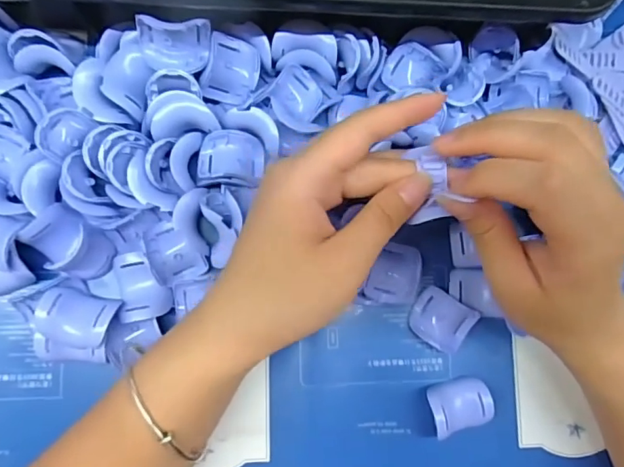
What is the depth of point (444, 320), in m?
0.30
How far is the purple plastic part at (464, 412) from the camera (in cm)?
29.7
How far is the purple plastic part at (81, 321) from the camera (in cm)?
27.6
